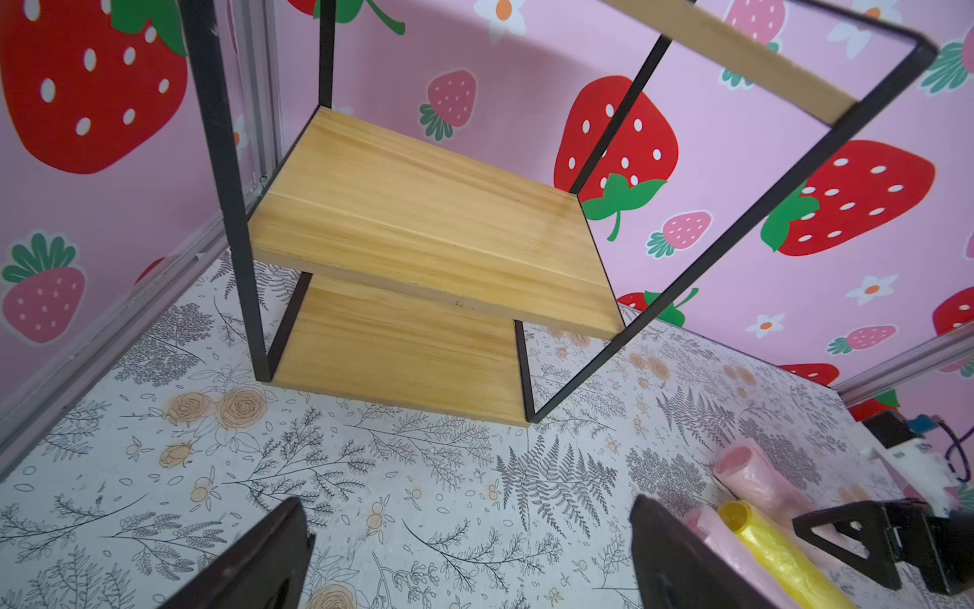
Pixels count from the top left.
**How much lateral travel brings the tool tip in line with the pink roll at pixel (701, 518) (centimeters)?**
right by 24.5 centimetres

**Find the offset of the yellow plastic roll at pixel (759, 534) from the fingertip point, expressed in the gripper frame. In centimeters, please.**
right by 30.6 centimetres / down by 27.2 centimetres / forward by 16.4 centimetres

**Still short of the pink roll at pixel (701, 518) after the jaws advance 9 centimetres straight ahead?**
yes

